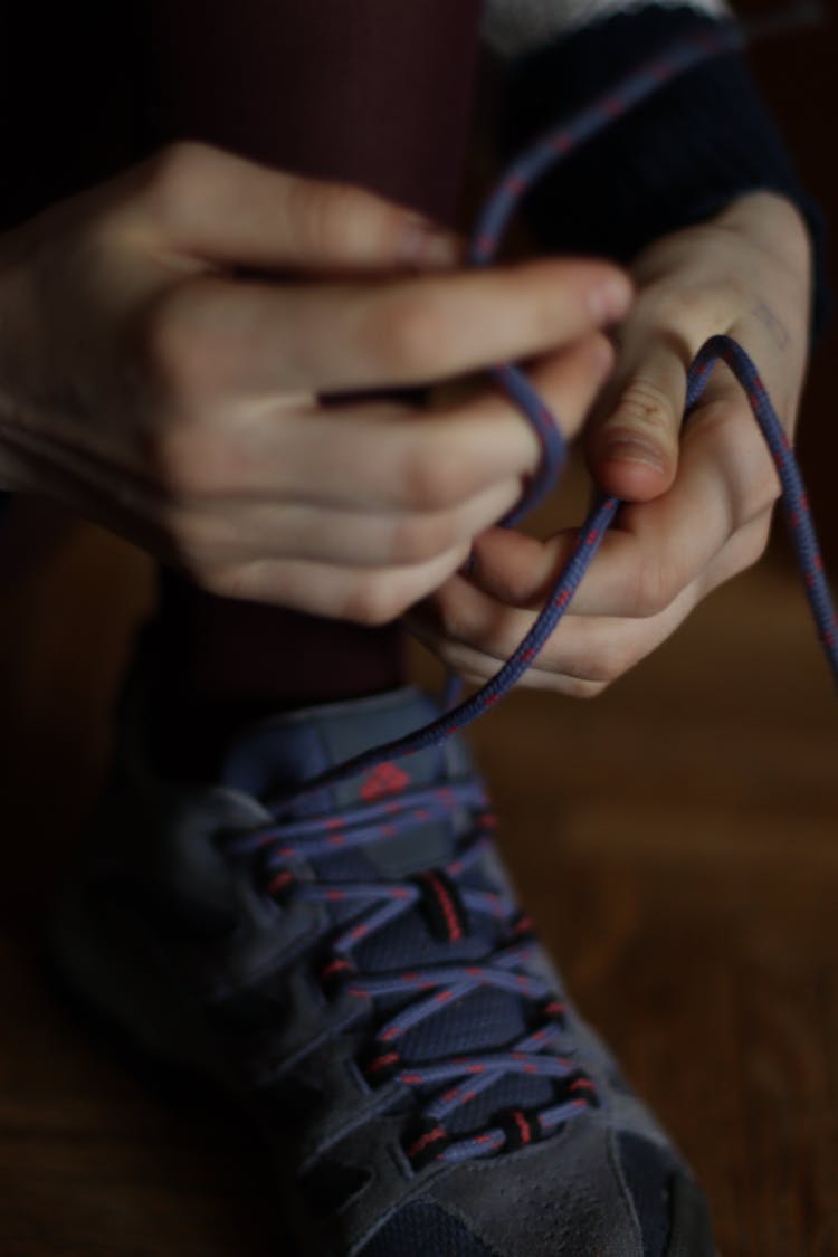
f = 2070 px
<question>Please report the distance between the lens and the shoe tongue near (340, 743).</question>
<answer>56.7 cm.</answer>
